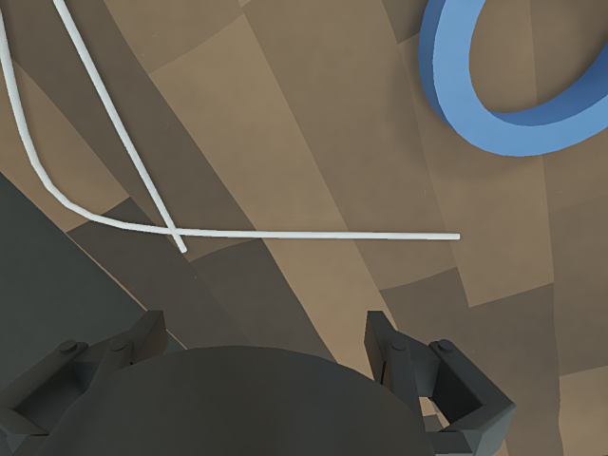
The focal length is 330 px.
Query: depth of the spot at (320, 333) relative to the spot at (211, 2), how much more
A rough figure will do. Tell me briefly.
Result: Roughly 129 millimetres.
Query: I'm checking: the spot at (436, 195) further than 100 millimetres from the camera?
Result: Yes.
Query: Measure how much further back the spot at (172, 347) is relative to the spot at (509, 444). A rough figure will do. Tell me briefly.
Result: About 185 millimetres.
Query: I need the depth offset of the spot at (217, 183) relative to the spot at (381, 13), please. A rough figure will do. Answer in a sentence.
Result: The spot at (217, 183) is farther by 51 millimetres.
